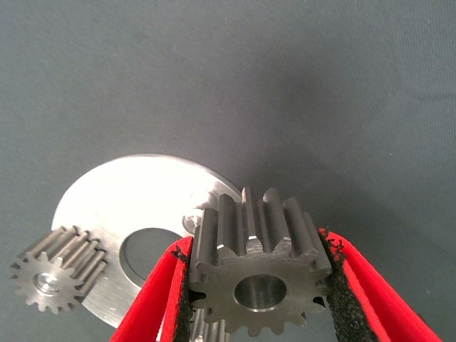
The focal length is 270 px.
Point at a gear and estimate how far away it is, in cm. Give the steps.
Position in the image: (59, 270)
Edge pixels: (35, 245), (85, 295)
Size in the image = sqrt((85 - 35)^2 + (295 - 245)^2) = 71 px
Real size ≈ 3.7 cm
Depth = focal length * real size / size in the image = 270 * 3.7 / 71 = 14.1 cm
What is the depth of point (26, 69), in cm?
13.7
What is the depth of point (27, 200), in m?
0.166
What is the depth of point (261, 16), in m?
0.123
